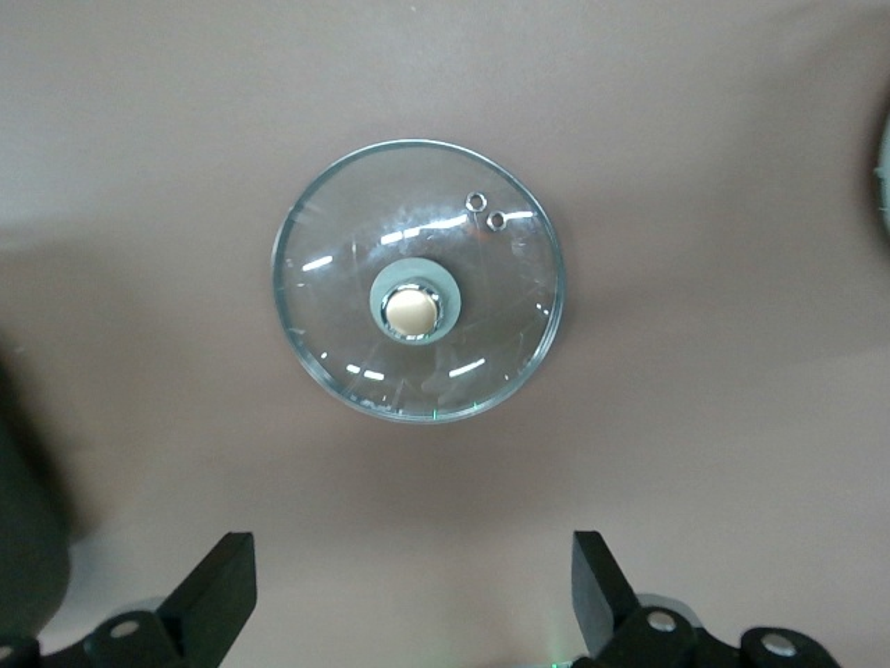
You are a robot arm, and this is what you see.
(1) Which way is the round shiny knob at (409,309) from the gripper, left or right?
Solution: left
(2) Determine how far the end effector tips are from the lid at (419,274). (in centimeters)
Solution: 26.8
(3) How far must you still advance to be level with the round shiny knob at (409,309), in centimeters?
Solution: 23.2
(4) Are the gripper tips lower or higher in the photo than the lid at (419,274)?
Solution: lower
